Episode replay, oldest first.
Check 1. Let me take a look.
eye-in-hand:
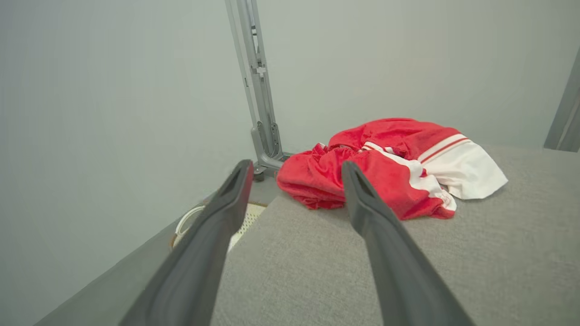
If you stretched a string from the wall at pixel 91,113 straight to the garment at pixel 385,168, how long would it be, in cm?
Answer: 68.8
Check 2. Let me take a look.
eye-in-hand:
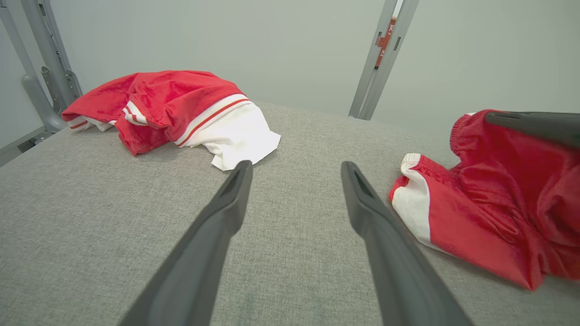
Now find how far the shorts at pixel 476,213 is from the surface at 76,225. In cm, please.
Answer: 36.3
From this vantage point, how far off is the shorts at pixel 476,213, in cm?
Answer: 20.8
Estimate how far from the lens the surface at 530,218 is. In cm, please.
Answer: 19.9
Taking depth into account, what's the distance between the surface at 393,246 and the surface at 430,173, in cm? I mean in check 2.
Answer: 22.3
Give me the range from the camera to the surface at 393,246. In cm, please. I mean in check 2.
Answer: 6.1
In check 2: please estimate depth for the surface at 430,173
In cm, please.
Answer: 24.3
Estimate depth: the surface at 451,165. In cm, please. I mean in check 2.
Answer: 32.7
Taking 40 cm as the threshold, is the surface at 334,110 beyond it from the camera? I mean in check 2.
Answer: yes
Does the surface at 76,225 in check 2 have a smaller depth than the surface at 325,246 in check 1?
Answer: yes
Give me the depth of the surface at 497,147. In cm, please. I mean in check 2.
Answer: 21.8
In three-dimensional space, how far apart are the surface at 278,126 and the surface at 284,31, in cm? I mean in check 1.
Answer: 42.0
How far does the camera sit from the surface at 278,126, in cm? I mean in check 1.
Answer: 111.1
